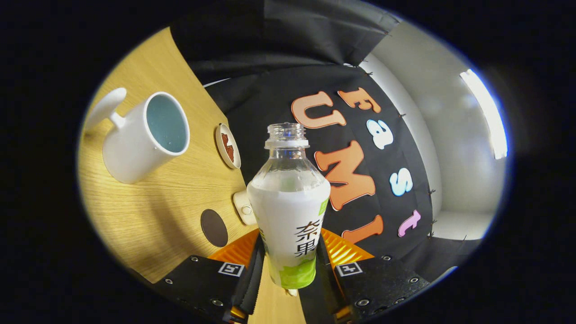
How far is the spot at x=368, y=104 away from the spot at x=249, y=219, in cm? 107.4 cm
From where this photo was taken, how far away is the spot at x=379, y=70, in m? 1.087 m
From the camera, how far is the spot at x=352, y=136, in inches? 30.2 in
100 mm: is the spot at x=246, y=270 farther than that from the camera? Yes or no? no
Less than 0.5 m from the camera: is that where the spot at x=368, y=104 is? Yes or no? no
